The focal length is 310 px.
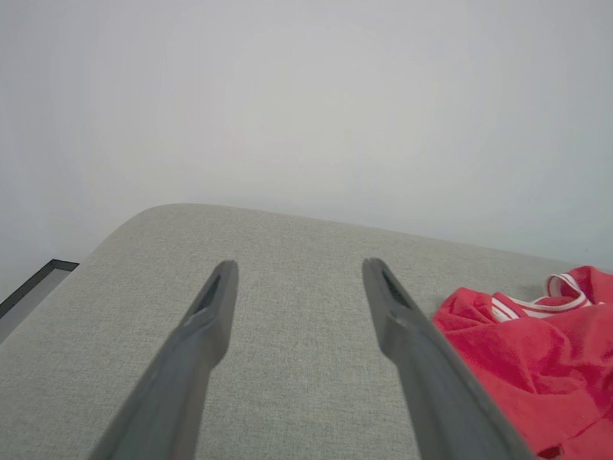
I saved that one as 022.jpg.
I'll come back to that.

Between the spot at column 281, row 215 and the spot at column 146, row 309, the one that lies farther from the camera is the spot at column 281, row 215.
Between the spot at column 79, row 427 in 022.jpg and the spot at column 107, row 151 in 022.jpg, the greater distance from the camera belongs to the spot at column 107, row 151 in 022.jpg.
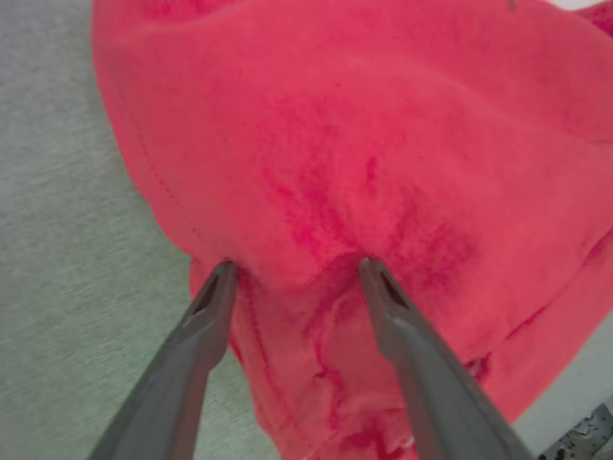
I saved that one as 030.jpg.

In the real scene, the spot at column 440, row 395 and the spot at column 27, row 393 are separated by 6.1 in, point to point.
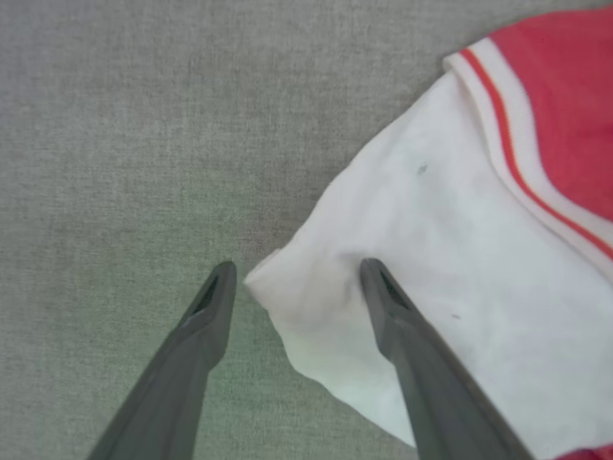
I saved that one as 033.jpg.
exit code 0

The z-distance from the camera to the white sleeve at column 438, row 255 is 4.5 in.
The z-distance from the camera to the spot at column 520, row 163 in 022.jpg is 22.9 in.
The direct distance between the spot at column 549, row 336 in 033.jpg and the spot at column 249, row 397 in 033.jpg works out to 4.7 in.
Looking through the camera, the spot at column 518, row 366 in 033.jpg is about 4.6 in away.
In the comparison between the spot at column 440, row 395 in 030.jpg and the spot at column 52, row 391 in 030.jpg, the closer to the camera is the spot at column 440, row 395 in 030.jpg.
